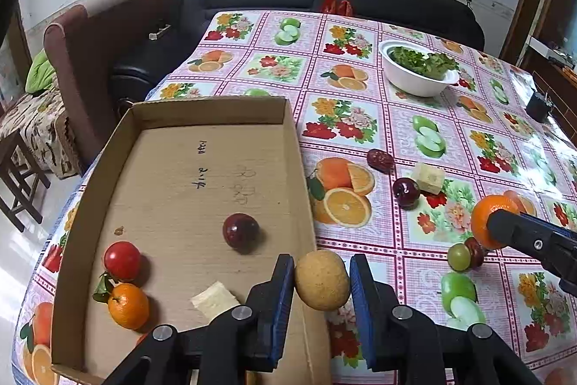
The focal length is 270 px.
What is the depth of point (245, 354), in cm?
6.5
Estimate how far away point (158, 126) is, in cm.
28.8
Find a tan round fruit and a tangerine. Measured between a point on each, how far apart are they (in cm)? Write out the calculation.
Tan round fruit: pixel (323, 287), depth ≈ 10.9 cm
Tangerine: pixel (491, 203), depth ≈ 14.6 cm
Difference across the image ≈ 11.3 cm
Depth difference = 14.6 - 10.9 = 3.7 cm
Distance = √(difference across the image² + depth difference²) = √(11.3² + 3.7²) = 11.9 cm
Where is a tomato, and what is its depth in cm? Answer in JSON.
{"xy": [121, 257], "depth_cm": 15.6}
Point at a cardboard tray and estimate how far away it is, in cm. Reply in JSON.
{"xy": [145, 189], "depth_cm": 23.0}
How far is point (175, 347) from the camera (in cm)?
6.3
